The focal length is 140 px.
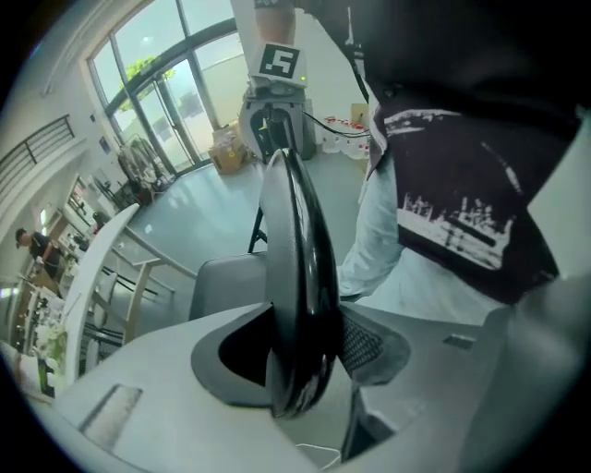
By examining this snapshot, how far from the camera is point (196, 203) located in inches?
71.57

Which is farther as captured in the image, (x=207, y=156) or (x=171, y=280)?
(x=207, y=156)

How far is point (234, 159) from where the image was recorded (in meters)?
2.08

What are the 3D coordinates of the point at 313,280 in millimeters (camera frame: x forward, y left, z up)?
(84, -10, -28)

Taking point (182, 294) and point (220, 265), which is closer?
point (220, 265)

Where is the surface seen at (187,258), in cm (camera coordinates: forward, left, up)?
(121.8, 113.7, -24.6)

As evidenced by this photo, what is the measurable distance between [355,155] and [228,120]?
2588mm

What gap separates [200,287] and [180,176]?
148.00 inches

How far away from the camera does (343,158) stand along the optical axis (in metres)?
1.96

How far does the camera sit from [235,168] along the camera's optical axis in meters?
2.21

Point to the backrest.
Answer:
(296, 241)

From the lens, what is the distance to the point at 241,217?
4.795 ft

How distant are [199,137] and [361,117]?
338.9cm

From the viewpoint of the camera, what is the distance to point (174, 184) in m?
2.55

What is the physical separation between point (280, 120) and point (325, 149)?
7.434 ft

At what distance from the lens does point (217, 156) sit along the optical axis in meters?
1.99

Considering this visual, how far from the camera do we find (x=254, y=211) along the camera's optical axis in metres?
1.50
